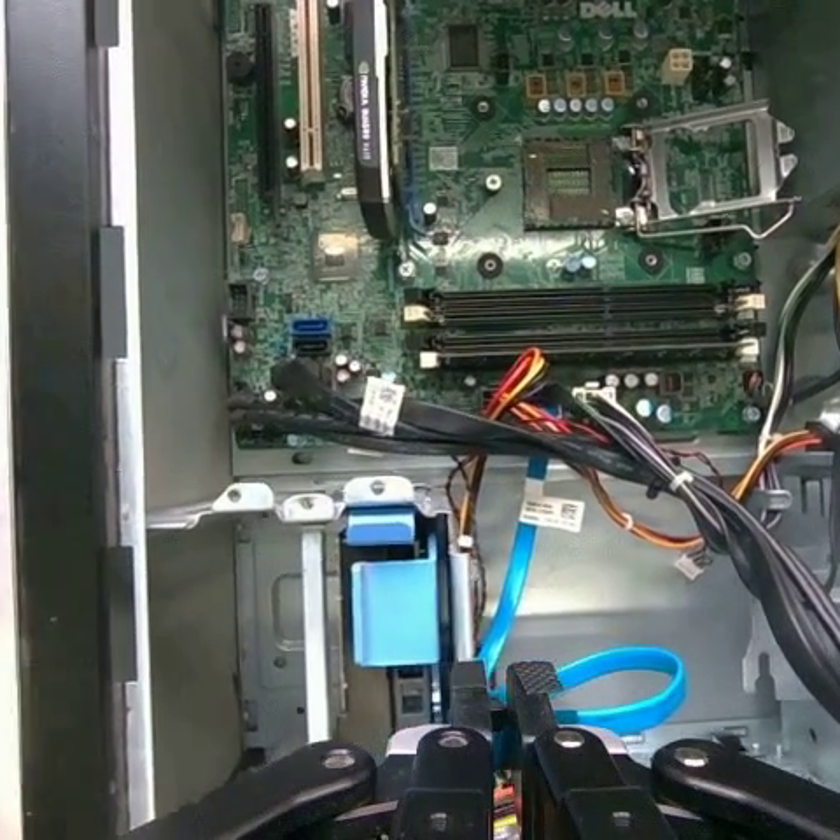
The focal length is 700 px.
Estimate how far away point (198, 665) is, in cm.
26.5
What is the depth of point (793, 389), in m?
0.333
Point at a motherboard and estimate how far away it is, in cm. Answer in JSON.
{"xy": [471, 182], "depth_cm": 32.4}
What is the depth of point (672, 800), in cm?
10.6
